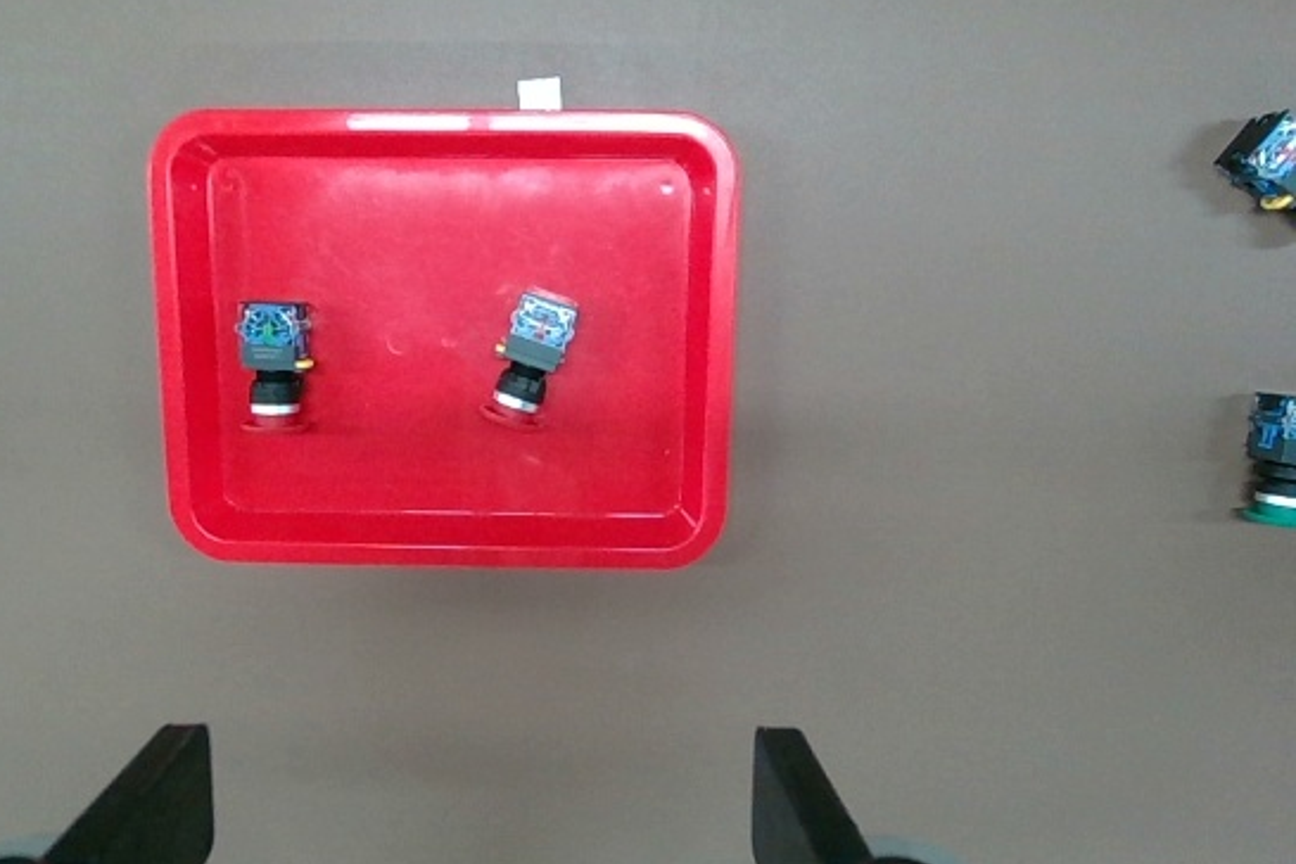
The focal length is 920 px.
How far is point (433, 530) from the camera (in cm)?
56.1
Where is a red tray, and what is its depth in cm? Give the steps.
Pixel: (407, 224)
Opposite edges: (161, 336), (733, 340)
Apparent size = √((733 − 161)² + (340 − 336)²) = 572 px
Actual size ≈ 32.8 cm
Depth = focal length × actual size ÷ apparent size = 920 × 32.8 ÷ 572 = 52.8 cm
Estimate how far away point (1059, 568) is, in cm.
57.2
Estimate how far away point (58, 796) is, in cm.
61.0
